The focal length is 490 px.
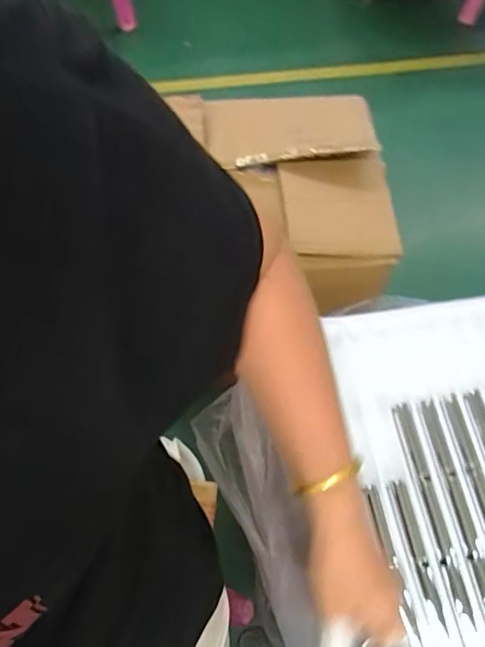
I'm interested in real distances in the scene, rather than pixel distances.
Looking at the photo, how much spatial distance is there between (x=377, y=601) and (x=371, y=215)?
59.8 centimetres

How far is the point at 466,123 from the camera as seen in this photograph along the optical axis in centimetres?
184.6

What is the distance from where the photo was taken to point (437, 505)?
49.9 centimetres

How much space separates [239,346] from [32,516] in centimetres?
16.5

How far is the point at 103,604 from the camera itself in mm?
304

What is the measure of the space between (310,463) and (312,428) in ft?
0.084

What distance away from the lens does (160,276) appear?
11.06 inches

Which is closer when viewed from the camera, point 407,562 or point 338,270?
point 407,562

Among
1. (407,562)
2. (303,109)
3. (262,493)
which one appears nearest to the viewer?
(407,562)

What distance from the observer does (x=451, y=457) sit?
0.530 m

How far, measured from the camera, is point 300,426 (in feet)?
1.108

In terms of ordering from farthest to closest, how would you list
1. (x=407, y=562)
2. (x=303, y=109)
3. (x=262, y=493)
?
1. (x=303, y=109)
2. (x=262, y=493)
3. (x=407, y=562)

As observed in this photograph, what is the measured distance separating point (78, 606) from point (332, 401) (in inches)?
8.79

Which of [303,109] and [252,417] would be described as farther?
[303,109]

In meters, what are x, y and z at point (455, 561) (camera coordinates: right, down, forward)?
(0.227, 0.251, 0.464)

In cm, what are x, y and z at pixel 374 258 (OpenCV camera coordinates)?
(19.3, -8.1, 74.6)

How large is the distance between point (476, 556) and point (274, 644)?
512 mm

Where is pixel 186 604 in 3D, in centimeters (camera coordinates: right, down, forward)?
(-4.5, 22.7, 35.4)

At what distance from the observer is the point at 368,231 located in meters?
0.773

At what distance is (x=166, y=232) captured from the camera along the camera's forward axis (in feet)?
0.879

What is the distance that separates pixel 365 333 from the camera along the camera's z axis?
0.648m

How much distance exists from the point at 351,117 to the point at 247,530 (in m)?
0.681
